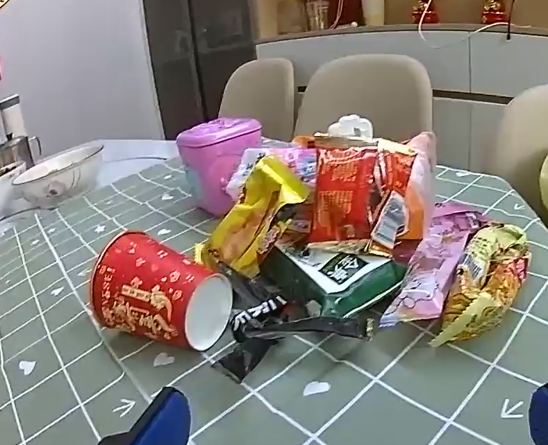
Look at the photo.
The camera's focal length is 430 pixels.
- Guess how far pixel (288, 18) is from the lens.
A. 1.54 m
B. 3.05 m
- A. 1.54 m
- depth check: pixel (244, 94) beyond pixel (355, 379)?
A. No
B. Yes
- B. Yes
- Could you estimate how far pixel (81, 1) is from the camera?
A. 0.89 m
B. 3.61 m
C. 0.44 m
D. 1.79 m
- D. 1.79 m
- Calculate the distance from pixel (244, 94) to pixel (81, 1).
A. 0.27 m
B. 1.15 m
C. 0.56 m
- B. 1.15 m
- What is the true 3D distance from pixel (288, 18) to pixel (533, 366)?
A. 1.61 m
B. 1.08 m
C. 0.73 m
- A. 1.61 m
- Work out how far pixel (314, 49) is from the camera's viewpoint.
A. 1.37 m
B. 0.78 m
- A. 1.37 m
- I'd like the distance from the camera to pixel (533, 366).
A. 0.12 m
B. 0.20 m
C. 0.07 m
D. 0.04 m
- B. 0.20 m
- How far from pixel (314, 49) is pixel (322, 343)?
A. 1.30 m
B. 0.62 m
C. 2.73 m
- A. 1.30 m
